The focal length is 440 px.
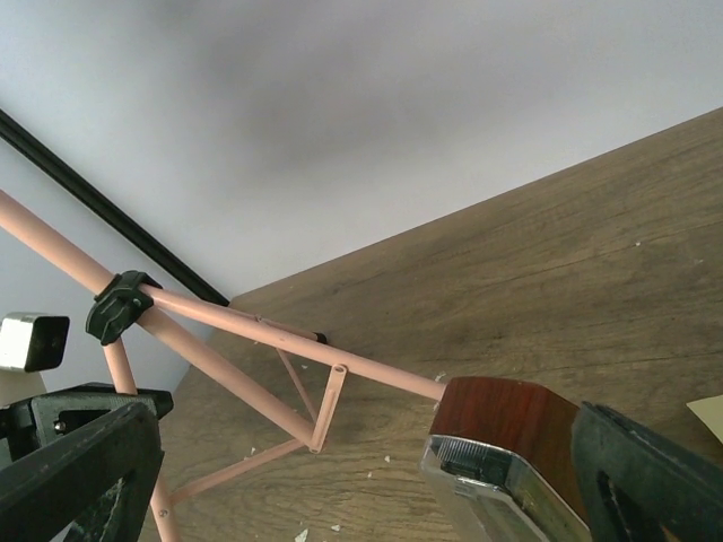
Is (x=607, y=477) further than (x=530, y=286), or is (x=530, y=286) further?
(x=530, y=286)

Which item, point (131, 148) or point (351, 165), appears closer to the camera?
point (351, 165)

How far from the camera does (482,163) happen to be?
57.3cm

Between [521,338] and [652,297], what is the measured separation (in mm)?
111

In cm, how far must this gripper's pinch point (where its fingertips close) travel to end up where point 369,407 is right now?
39.7

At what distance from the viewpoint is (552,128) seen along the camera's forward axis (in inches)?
20.21

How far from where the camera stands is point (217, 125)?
26.23 inches

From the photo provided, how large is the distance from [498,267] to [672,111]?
24.2cm

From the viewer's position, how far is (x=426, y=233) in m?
0.649

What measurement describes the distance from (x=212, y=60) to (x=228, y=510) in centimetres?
57.0

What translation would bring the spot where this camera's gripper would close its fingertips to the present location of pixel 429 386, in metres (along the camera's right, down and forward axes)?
(0.048, 0.047, 0.216)

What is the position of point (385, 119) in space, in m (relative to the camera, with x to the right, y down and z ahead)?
(0.034, -0.197, 0.571)

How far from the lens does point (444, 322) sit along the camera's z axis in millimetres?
492

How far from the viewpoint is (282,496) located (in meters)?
0.466

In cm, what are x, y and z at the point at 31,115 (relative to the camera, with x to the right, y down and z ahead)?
(-59.0, -27.9, 78.4)

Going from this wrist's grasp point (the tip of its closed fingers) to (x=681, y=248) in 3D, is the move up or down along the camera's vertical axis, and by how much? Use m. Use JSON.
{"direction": "up", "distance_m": 0.053}

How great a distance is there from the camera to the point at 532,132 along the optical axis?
1.720 ft

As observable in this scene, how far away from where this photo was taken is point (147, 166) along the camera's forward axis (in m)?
0.783

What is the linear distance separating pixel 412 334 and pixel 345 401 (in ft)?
0.360

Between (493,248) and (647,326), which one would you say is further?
(493,248)

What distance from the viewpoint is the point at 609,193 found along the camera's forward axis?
1.517ft

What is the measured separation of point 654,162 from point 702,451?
306mm

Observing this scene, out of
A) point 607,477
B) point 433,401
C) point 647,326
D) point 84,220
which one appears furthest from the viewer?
point 84,220

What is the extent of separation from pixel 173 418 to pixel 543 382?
654mm

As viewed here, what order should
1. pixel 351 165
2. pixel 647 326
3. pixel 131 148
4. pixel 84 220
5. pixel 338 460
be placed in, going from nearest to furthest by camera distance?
pixel 647 326 → pixel 338 460 → pixel 351 165 → pixel 131 148 → pixel 84 220

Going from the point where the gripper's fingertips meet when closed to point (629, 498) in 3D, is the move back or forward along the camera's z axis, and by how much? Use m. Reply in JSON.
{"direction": "back", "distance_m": 0.018}

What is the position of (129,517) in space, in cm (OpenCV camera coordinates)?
(-4.4, 4.7, 8.3)
